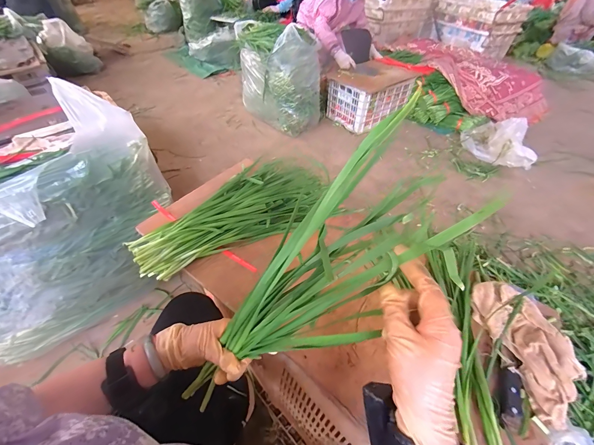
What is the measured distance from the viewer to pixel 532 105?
6.958 ft

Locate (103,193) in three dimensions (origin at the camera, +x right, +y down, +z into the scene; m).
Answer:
(-0.526, -0.079, 0.753)

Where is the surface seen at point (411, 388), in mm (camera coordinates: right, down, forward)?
(96, 140, 233)

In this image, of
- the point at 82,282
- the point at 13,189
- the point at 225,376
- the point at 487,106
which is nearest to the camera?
the point at 225,376

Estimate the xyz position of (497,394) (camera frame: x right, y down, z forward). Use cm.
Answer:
(33.3, 28.5, 46.1)

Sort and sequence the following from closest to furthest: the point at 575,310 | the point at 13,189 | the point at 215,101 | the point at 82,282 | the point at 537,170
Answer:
the point at 13,189 < the point at 82,282 < the point at 575,310 < the point at 537,170 < the point at 215,101

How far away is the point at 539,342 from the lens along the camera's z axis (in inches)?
19.04

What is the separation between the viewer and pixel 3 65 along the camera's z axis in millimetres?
1549

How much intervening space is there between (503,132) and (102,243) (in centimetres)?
204.3

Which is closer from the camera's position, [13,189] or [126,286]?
[13,189]

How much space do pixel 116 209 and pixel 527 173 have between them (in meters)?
2.02

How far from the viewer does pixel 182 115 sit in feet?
6.62

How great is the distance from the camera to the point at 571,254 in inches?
46.84

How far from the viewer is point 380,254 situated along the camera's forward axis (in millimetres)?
287

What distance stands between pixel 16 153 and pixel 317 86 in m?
1.40

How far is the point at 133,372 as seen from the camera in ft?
1.25

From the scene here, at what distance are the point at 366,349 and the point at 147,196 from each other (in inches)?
29.44

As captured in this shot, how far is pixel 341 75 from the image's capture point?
5.847 feet

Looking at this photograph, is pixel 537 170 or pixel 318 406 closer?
pixel 318 406

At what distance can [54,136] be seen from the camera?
3.149 feet

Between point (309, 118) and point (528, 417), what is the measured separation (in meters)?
1.63

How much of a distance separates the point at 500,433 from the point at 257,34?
2.02 meters

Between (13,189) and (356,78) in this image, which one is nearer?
(13,189)
